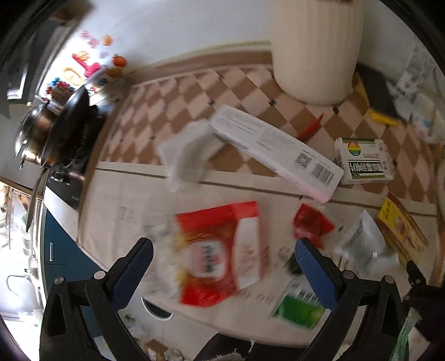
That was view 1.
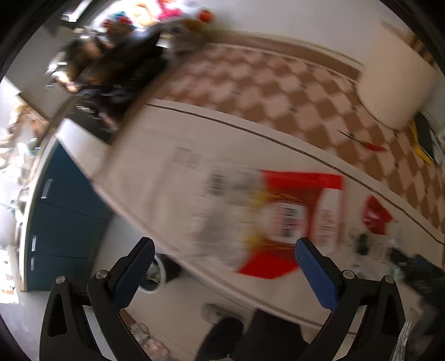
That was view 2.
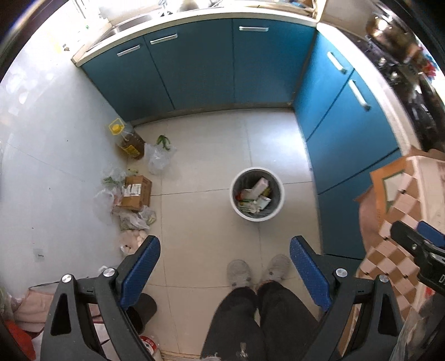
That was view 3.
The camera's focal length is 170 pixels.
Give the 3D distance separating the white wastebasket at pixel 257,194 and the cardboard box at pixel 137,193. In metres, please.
about 0.643 meters
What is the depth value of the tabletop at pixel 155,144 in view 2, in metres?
about 0.283 meters
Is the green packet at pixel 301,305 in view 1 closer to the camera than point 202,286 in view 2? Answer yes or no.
yes
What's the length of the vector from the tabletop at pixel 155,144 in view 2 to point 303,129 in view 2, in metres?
about 0.255 meters
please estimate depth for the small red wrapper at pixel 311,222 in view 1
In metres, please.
about 0.191 meters
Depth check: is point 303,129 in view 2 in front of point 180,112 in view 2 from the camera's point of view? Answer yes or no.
yes
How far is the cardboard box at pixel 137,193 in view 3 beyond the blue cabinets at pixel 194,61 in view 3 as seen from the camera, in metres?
about 0.200 meters
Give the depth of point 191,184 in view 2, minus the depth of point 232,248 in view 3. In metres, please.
-0.629 meters
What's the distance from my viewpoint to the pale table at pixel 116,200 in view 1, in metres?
about 0.307 meters
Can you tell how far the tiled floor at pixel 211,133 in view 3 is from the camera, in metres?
about 1.066 meters
